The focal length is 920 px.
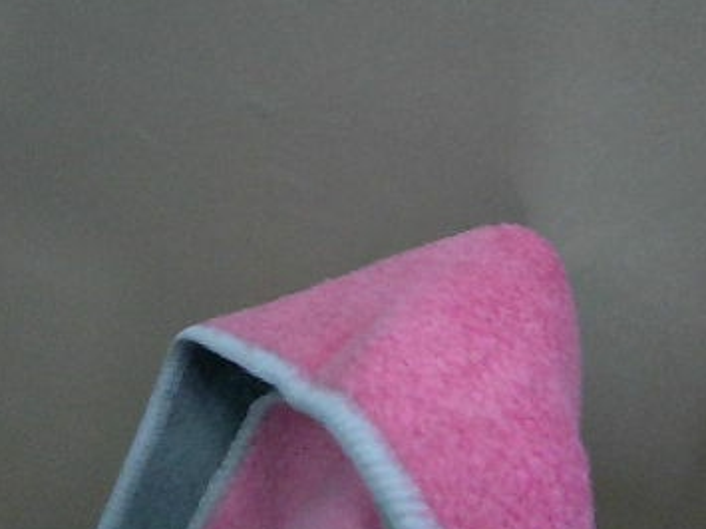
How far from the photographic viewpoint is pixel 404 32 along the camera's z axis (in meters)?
0.229

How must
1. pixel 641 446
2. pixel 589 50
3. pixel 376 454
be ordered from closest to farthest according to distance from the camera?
pixel 376 454
pixel 589 50
pixel 641 446

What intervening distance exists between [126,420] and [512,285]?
123mm

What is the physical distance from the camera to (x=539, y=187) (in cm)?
23.4

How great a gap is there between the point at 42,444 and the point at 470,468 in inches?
5.86

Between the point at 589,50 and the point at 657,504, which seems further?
the point at 657,504

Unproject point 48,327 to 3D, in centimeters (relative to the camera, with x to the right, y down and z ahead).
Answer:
(-8.3, 1.7, 25.6)

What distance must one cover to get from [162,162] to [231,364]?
0.056 metres

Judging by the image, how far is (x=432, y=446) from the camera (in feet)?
0.527

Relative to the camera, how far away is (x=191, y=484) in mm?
248

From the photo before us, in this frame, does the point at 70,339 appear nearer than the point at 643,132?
No

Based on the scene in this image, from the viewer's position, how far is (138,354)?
254 mm

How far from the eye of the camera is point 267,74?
235mm

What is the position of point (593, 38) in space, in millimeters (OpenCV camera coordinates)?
(60, -56, 224)

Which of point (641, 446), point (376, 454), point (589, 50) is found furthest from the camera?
point (641, 446)

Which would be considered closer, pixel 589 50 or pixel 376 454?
pixel 376 454

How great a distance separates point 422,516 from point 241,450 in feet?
0.297

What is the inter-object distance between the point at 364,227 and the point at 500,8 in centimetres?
6.6

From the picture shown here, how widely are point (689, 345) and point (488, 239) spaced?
68 mm

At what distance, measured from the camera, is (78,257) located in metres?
0.251

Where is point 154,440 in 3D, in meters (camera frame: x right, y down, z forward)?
(-0.052, 0.046, 0.246)

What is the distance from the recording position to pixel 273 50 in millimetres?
233

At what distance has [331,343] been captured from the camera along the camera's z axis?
7.29 inches
